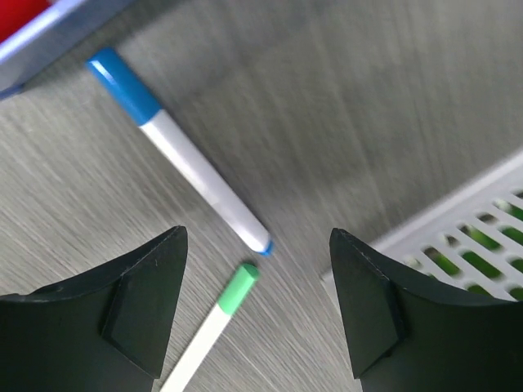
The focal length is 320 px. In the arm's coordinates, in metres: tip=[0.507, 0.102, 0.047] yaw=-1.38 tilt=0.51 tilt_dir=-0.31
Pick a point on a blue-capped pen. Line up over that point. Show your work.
Blue-capped pen: pixel (188, 163)
Going straight down, the gripper lands at: (248, 216)
Error right in the image ≈ -0.028 m
Error up in the image ≈ 0.030 m
Image right, in the arm's axes = (cos(yaw), sin(yaw)) = (cos(-1.38), sin(-1.38)) = (0.190, -0.982)
Image up, in the arm's axes = (-sin(yaw), cos(yaw)) = (0.982, 0.190)
Move = error right × image right + error up × image up = -0.028 × (0.190, -0.982) + 0.030 × (0.982, 0.190) = (0.024, 0.033) m
Target = tip + move = (0.507, 0.102) + (0.024, 0.033) = (0.531, 0.135) m
Length of the move = √(0.024² + 0.033²) = 0.041 m
Lined up to begin with (within 0.02 m)? 0.041 ≥ 0.02, so no
